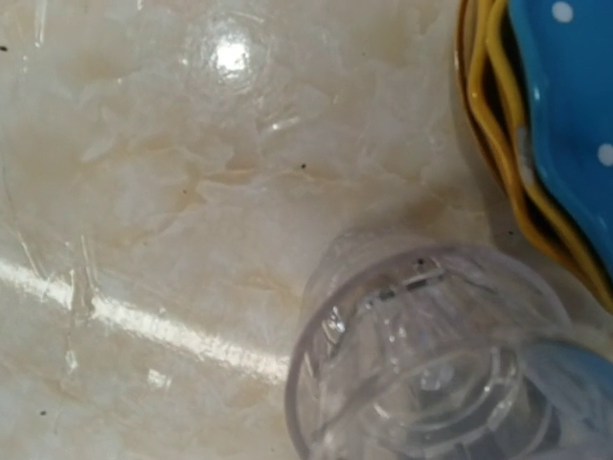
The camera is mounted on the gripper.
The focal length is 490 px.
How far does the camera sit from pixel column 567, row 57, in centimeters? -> roughly 13.7 centimeters
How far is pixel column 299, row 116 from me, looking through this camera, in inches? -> roughly 8.1 inches
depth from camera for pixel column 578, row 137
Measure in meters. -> roughly 0.137 meters
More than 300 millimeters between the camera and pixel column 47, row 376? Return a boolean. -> false
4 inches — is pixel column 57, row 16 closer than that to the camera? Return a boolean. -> false
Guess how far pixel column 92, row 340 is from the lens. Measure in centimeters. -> roughly 22.1 centimeters
